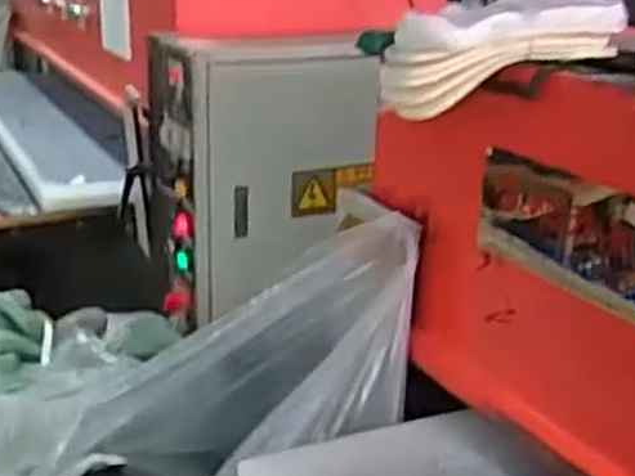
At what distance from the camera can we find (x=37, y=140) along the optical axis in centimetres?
243.1

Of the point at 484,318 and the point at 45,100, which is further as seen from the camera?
the point at 45,100

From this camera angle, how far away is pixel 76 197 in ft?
5.596

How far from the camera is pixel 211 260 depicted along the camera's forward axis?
4.671 feet

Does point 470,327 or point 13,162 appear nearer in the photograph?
point 470,327

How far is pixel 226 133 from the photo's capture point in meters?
1.342

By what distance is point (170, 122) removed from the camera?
1.382 metres

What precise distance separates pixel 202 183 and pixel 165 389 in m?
0.480

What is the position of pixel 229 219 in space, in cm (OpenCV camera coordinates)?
(-13.6, -2.9, 140.9)

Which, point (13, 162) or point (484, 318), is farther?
point (13, 162)

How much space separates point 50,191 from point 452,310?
1.067 m

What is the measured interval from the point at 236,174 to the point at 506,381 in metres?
0.622

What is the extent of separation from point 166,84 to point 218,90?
108mm

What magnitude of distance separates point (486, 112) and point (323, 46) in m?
0.488

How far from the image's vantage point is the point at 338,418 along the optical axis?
955mm

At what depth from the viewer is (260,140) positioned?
4.464ft

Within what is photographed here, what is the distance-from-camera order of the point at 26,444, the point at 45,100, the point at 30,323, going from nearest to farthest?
the point at 26,444, the point at 30,323, the point at 45,100

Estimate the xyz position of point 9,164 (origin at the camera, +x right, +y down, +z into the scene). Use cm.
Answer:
(-67.7, -16.3, 198.0)

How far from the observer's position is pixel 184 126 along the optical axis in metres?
1.357

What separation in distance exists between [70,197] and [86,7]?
596 millimetres

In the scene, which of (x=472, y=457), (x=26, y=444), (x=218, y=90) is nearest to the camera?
(x=472, y=457)

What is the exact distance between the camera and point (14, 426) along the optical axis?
108.9 cm

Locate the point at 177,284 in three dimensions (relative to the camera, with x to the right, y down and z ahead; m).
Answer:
(-0.229, 0.077, 1.470)
